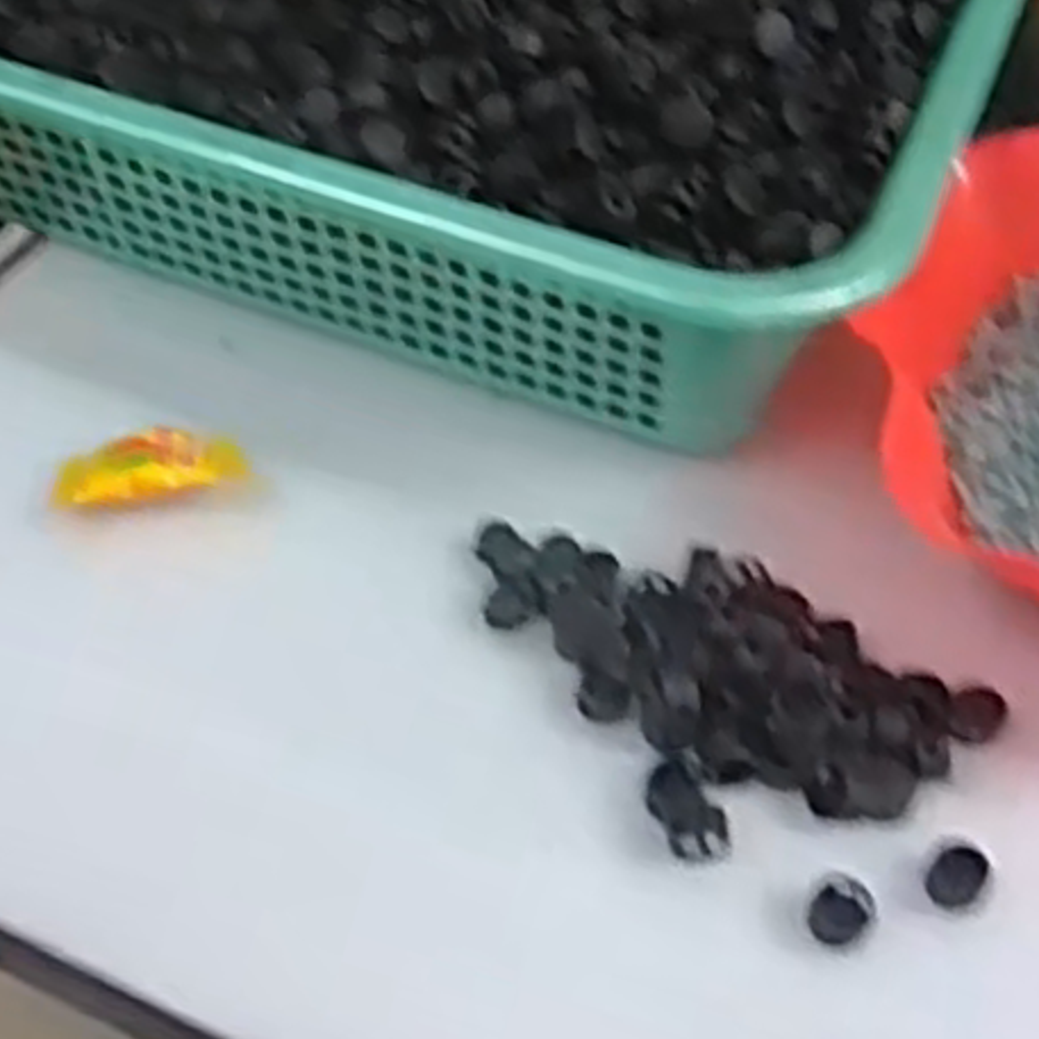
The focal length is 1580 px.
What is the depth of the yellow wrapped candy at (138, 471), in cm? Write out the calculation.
Edges: (50, 498), (246, 456)
Actual size ~ 6.4 cm
Apparent size = sqrt((246 - 50)**2 + (498 - 456)**2) = 200 px
Distance = focal length * actual size / apparent size = 1580 * 6.4 / 200 = 50.6 cm
